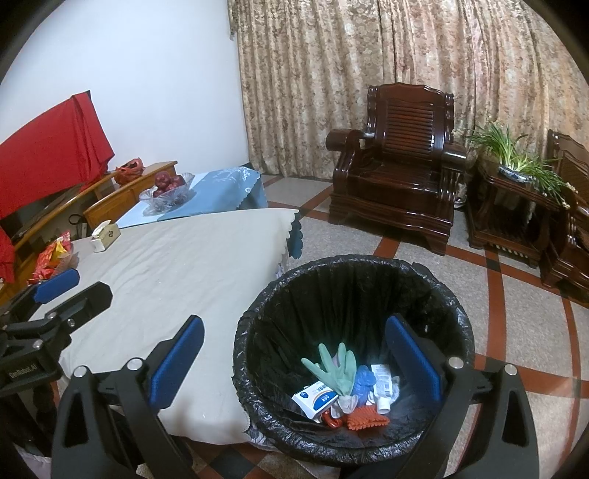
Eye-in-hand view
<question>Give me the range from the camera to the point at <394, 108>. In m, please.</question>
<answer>~1.39 meters</answer>
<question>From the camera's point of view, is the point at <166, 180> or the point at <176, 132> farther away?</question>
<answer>the point at <176, 132></answer>
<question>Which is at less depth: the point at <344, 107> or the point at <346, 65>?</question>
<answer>the point at <346, 65></answer>
